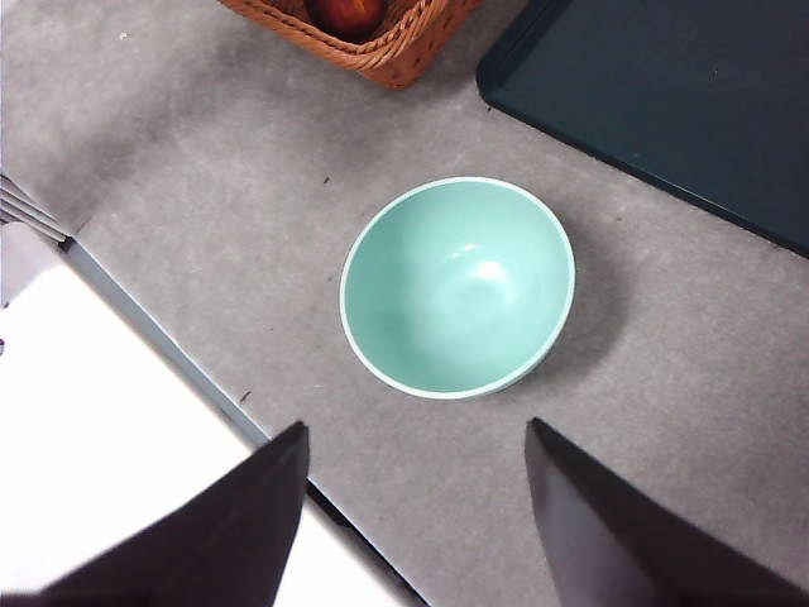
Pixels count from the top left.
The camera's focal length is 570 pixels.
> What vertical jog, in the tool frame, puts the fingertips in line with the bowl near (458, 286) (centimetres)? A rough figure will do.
Down by 4cm.
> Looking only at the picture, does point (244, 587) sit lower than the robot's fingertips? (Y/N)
Y.
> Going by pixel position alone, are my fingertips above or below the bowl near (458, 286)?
Below.
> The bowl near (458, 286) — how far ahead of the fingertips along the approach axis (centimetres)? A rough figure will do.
Approx. 21cm.
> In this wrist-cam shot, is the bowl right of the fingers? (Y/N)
Y.
